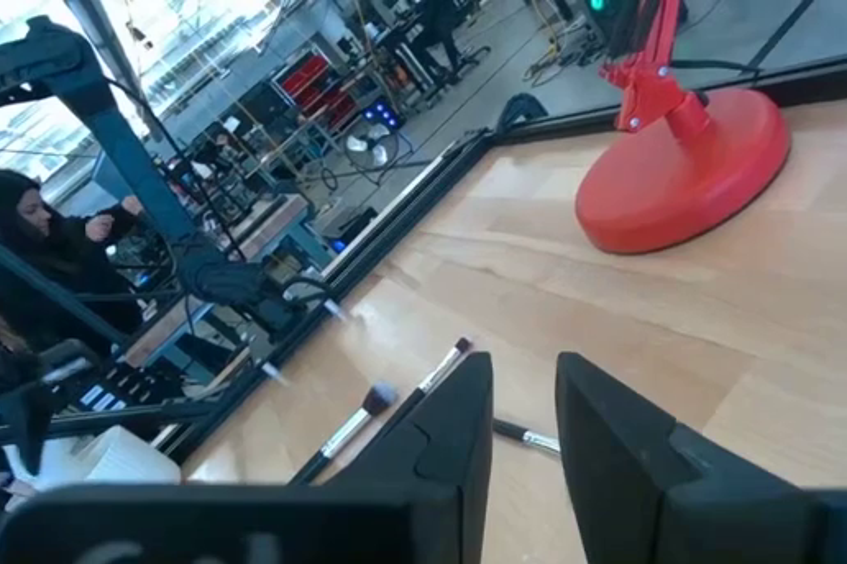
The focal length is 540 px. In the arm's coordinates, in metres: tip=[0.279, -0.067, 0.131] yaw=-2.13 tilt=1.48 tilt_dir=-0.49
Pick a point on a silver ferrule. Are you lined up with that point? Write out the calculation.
Silver ferrule: pixel (350, 428)
Going straight down, the gripper lands: below the image
Error right in the image ≈ -0.227 m
Error up in the image ≈ 0.244 m
Image right, in the arm's axes = (cos(yaw), sin(yaw)) = (cos(-2.13), sin(-2.13)) = (-0.531, -0.848)
Image up, in the arm's axes = (-sin(yaw), cos(yaw)) = (0.848, -0.531)
Move = error right × image right + error up × image up = -0.227 × (-0.531, -0.848) + 0.244 × (0.848, -0.531) = (0.327, 0.063) m
Goal = tip + move = (0.279, -0.067) + (0.327, 0.063) = (0.606, -0.004) m
Distance to move = √(0.327² + 0.063²) = 0.333 m
Lined up (within 0.02 m)? 0.333 ≥ 0.02, so no
